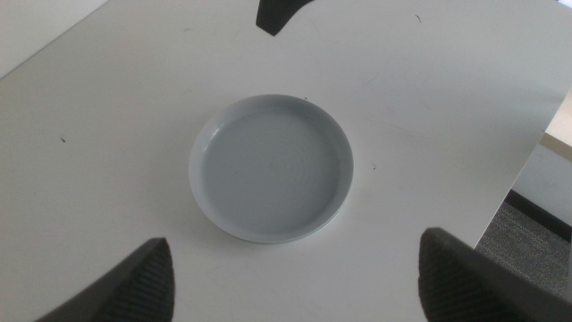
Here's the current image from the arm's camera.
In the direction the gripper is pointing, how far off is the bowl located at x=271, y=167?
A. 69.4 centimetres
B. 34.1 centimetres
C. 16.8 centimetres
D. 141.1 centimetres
B. 34.1 centimetres
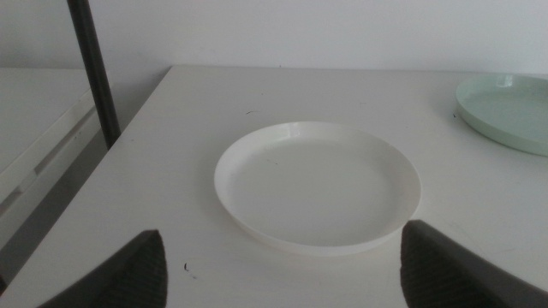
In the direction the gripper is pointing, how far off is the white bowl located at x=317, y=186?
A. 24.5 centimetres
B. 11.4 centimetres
A. 24.5 centimetres
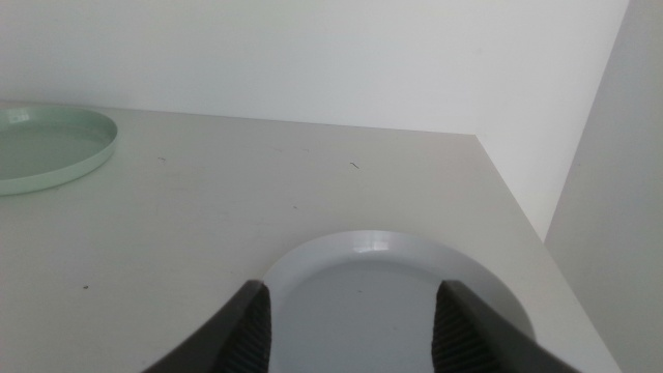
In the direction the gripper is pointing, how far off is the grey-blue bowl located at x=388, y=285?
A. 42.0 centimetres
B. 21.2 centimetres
B. 21.2 centimetres
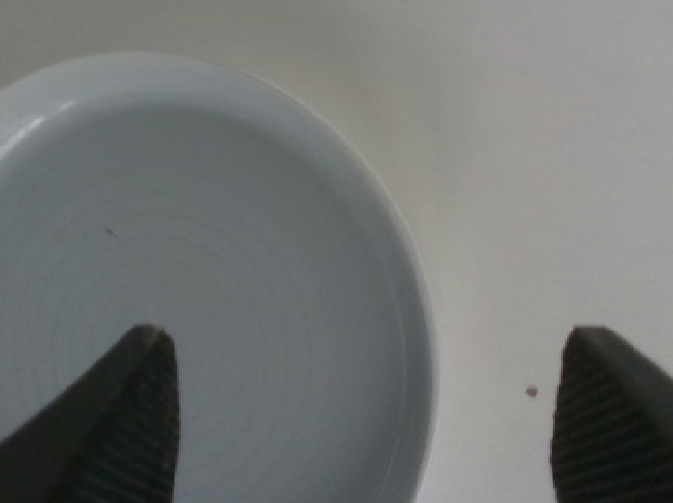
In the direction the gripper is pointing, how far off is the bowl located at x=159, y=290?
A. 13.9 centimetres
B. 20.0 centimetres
A. 13.9 centimetres
